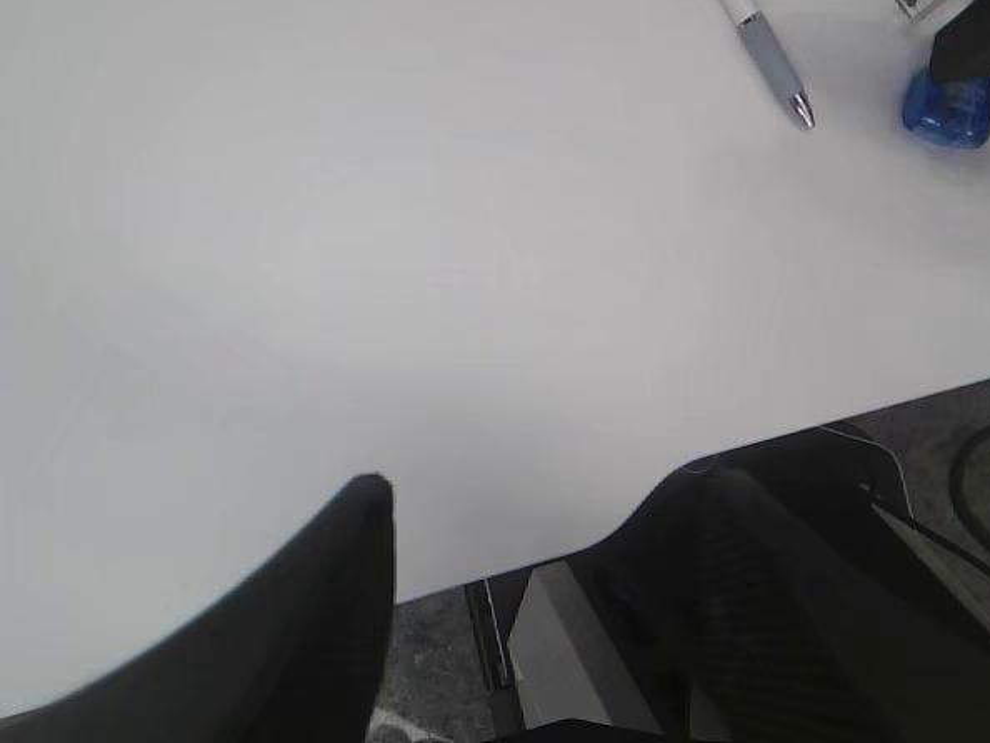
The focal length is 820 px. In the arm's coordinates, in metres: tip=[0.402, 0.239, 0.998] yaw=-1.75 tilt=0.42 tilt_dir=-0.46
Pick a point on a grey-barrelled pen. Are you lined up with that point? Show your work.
Grey-barrelled pen: pixel (739, 5)
Spot straight below the gripper: (475, 407)
Gap right in the image ≈ 0.114 m
Gap up in the image ≈ 0.177 m
Image right, in the arm's axes = (cos(yaw), sin(yaw)) = (cos(-1.75), sin(-1.75)) = (-0.178, -0.984)
Image up, in the arm's axes = (-sin(yaw), cos(yaw)) = (0.984, -0.178)
Move = gap right · image right + gap up · image up = 0.114 · (-0.178, -0.984) + 0.177 · (0.984, -0.178) = (0.154, -0.144) m
New position = tip + move = (0.402, 0.239) + (0.154, -0.144) = (0.556, 0.095) m
Distance to move = √(0.154² + (-0.144)²) = 0.211 m
Lined up (within 0.02 m)? 0.211 ≥ 0.02, so no
